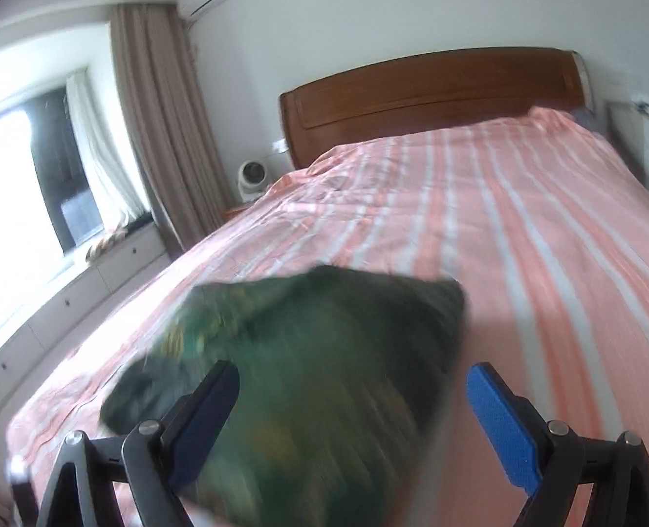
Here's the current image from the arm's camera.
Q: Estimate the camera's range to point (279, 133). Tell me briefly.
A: About 1.90 m from the camera.
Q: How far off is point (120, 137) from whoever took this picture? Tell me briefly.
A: The depth is 1.52 m.
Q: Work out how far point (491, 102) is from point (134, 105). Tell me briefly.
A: The distance is about 1.99 m.
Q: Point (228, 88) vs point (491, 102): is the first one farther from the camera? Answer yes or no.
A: Yes
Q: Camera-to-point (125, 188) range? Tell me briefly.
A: Approximately 1.68 m.
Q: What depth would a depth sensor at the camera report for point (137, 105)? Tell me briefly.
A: Depth: 1.40 m.
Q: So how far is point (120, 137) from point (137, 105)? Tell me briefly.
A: They're about 0.27 m apart.
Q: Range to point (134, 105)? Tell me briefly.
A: Roughly 1.39 m.
